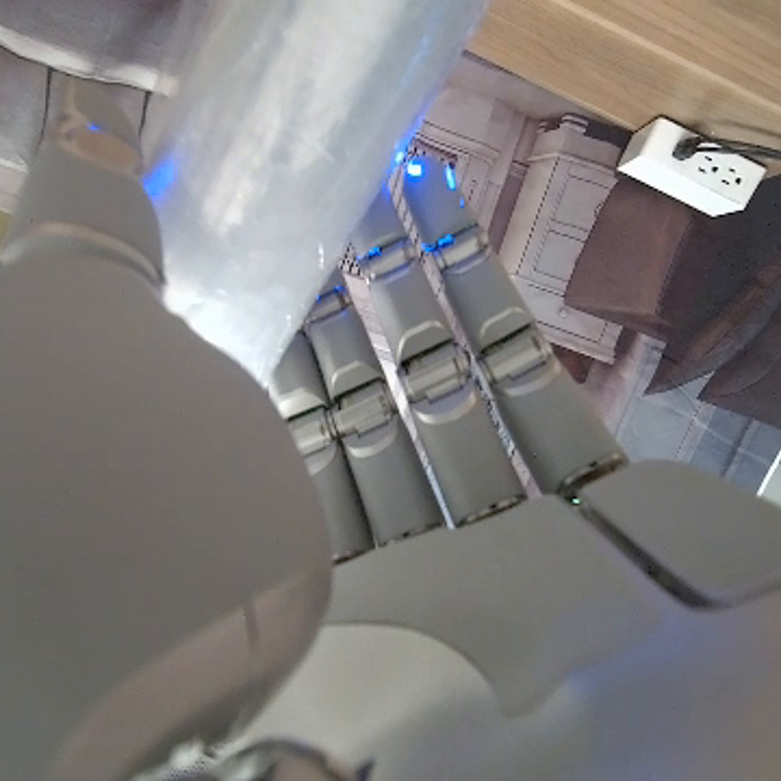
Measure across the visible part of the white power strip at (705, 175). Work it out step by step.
True span ~ 14.9 cm
Edge pixels: (632, 140), (749, 196)
Span in pixels = sqrt((749 - 632)**2 + (196 - 140)**2) = 130 px
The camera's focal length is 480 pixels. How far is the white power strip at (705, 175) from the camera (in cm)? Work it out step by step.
Depth = focal length * true span / span in pixels = 480 * 14.9 / 130 = 55.0 cm
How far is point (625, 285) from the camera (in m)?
0.683
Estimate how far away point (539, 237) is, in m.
0.684
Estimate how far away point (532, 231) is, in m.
0.683
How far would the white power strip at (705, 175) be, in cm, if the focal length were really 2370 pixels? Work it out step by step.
Depth = focal length * true span / span in pixels = 2370 * 14.9 / 130 = 271.6 cm
